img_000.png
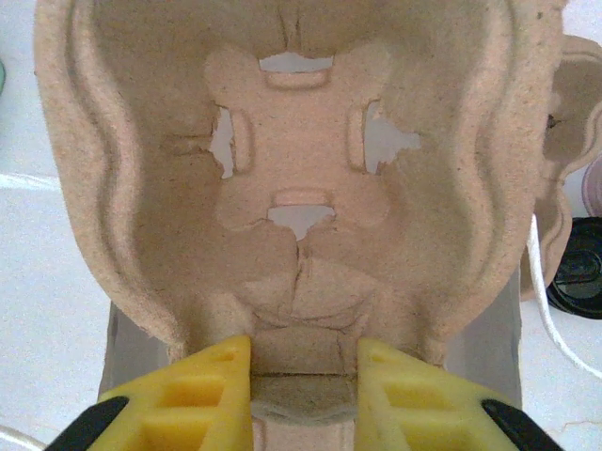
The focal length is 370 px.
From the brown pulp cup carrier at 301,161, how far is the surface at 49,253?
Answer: 37.7 cm.
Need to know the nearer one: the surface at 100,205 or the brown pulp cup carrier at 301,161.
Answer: The surface at 100,205.
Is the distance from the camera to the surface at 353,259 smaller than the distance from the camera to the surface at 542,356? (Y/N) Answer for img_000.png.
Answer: Y.
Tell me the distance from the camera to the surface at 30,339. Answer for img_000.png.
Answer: 37.8 cm.
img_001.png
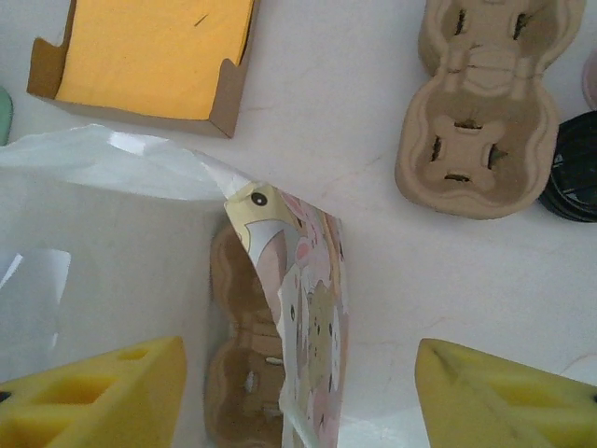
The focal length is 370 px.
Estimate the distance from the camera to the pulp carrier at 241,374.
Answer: 36.2 cm.
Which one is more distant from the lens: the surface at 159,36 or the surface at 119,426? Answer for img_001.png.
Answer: The surface at 159,36.
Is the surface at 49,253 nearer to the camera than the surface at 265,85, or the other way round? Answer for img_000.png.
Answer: The surface at 265,85.
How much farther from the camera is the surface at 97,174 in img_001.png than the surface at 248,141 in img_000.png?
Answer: 3.8 cm.
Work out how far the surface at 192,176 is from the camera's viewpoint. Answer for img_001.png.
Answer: 14.3 cm.
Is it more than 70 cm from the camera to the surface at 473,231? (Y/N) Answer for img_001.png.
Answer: N.
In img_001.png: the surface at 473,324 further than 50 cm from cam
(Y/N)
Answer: N.
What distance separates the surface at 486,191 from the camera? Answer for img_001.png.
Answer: 29.4 cm.
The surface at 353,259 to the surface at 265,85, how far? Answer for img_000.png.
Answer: 5.8 cm.
